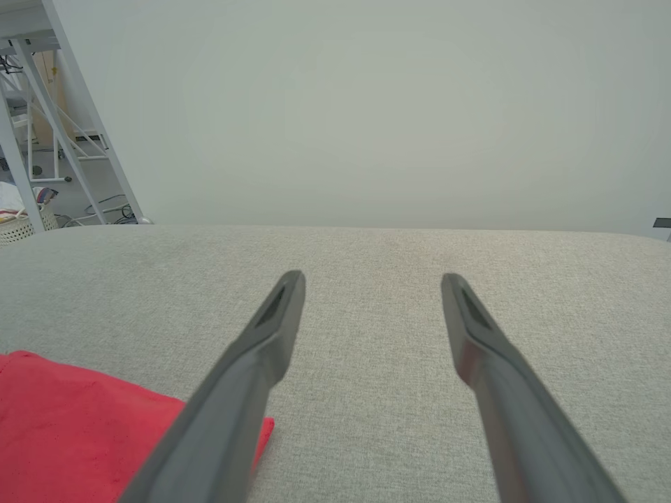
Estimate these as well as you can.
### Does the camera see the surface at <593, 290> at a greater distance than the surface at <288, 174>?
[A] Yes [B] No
B

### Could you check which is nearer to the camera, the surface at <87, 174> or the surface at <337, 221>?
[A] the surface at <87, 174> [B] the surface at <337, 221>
B

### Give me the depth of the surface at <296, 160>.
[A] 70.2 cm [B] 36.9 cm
A

